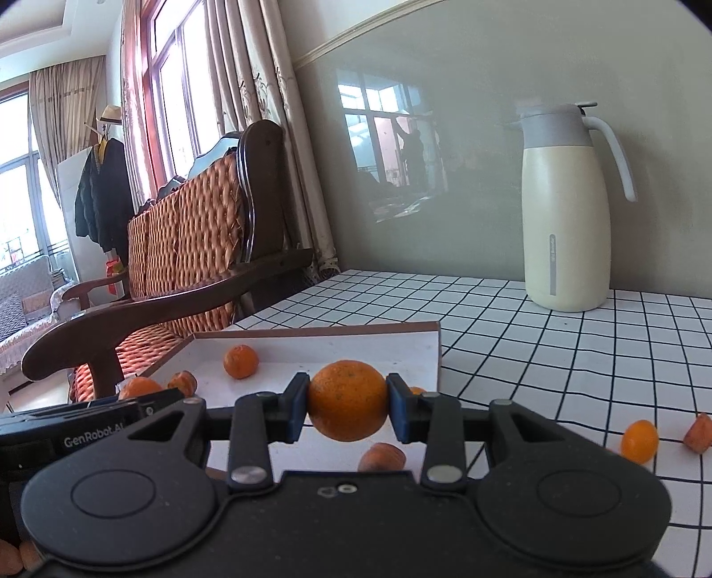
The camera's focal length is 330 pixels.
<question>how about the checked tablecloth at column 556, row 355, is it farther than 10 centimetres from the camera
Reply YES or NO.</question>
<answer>YES</answer>
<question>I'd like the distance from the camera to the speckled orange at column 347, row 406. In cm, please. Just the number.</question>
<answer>11.5</answer>
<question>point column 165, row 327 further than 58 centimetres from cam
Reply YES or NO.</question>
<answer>YES</answer>
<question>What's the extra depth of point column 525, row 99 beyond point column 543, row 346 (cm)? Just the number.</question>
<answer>8.8</answer>
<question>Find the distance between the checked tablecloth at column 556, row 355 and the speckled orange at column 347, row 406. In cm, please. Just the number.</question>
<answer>28.7</answer>
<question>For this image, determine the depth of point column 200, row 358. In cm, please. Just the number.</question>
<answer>42.3</answer>
